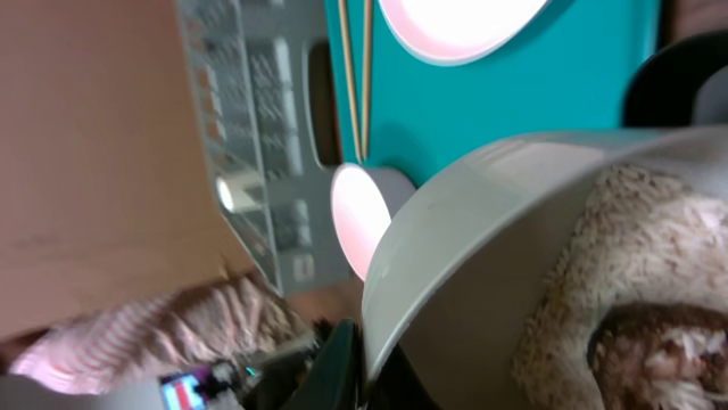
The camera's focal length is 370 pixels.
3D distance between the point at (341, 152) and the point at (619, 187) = 38 cm
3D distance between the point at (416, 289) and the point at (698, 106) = 17 cm
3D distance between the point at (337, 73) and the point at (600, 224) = 34 cm
